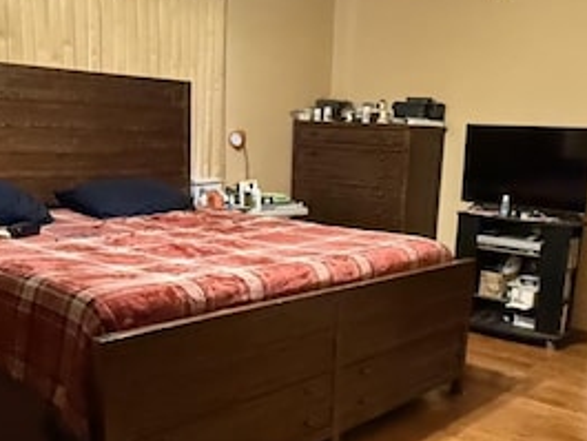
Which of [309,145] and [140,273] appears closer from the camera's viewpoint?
[140,273]

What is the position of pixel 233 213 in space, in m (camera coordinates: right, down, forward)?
(-0.34, -0.02, 4.09)

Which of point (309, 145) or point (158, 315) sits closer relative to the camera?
point (158, 315)

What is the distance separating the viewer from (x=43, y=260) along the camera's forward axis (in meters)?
2.46

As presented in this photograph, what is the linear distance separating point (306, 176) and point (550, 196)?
5.87 feet

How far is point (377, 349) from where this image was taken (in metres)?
2.78

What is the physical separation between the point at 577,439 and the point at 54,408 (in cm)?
215

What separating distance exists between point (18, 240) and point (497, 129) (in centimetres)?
304

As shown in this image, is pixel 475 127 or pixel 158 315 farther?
pixel 475 127

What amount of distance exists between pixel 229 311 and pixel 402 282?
0.94m

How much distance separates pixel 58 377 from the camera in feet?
6.59

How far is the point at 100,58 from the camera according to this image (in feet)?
13.9

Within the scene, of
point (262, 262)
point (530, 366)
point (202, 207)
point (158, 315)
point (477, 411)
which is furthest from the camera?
point (202, 207)

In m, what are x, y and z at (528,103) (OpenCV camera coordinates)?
(1.59, -0.77, 4.68)

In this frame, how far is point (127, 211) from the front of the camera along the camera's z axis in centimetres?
386

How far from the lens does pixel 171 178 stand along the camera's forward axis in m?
4.52

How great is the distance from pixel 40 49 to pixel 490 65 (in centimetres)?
286

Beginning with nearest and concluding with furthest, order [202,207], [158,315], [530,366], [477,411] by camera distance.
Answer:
[158,315] < [477,411] < [530,366] < [202,207]

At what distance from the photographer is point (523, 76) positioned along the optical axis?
4.70 metres

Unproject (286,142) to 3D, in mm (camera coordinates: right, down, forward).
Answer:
(-38, -573, 5502)

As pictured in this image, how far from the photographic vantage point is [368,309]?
106 inches

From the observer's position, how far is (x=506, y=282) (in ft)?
14.7

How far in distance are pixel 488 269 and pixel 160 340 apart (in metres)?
3.21
